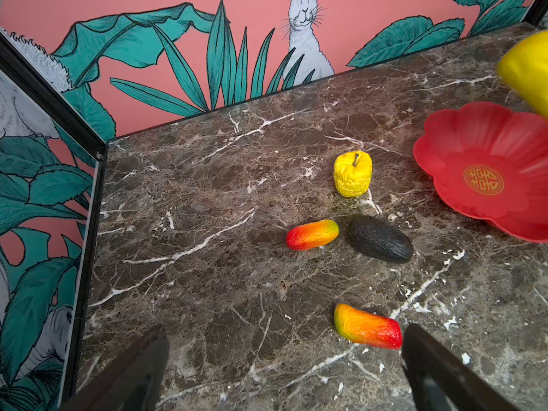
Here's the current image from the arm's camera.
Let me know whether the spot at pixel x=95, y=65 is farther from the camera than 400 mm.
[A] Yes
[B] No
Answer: [A]
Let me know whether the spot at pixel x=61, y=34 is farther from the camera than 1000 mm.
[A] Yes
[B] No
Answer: [B]
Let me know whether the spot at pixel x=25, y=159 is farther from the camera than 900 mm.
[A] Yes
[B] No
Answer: [B]
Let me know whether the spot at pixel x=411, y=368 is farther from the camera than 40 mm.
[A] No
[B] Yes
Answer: [B]
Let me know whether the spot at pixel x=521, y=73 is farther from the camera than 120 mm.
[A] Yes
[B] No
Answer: [A]
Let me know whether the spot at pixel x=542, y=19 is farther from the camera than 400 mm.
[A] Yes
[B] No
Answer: [A]
